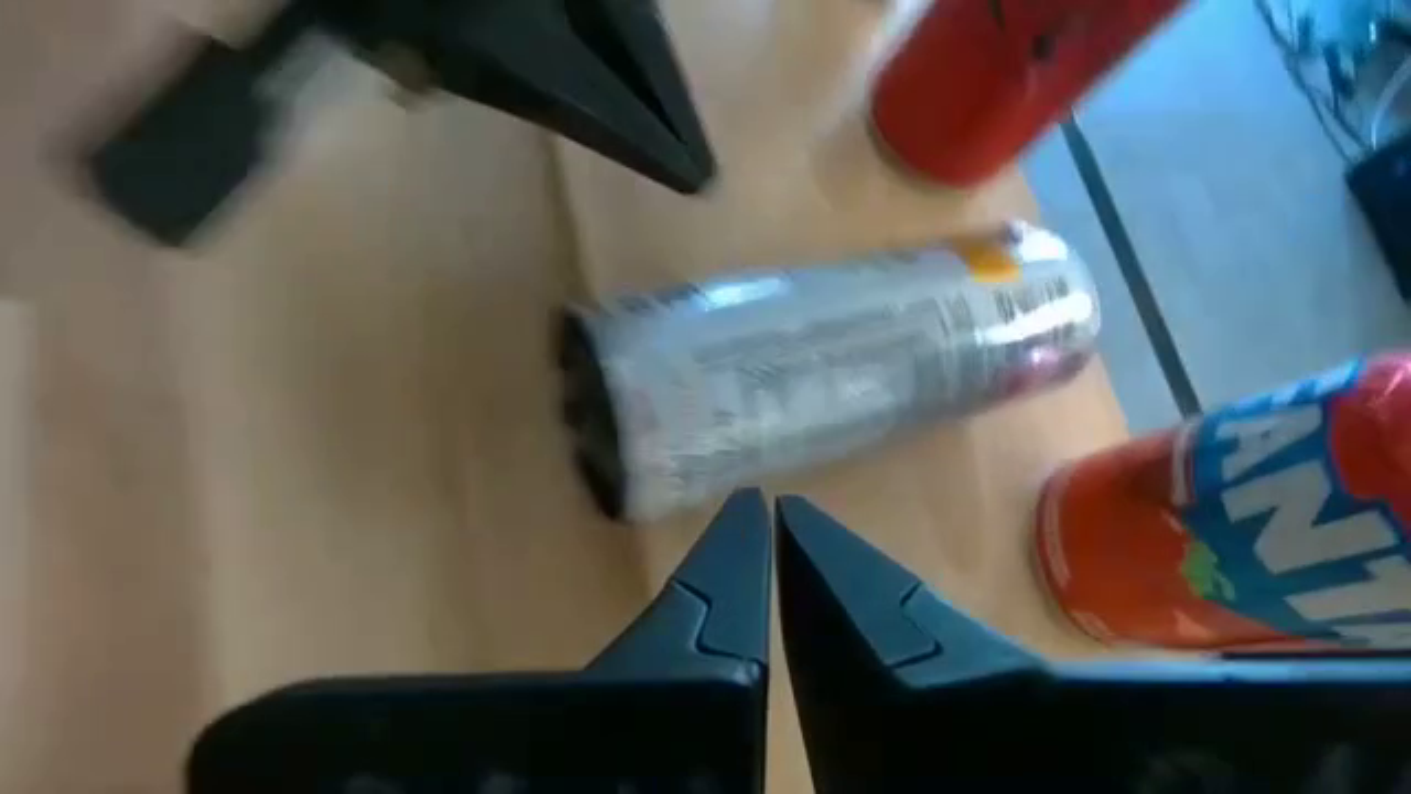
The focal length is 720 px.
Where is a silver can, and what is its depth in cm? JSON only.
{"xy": [741, 376], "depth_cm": 16.6}
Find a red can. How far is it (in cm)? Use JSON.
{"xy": [997, 65], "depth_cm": 22.4}
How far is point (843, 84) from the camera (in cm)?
28.7
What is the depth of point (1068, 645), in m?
0.23
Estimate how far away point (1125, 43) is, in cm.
21.0
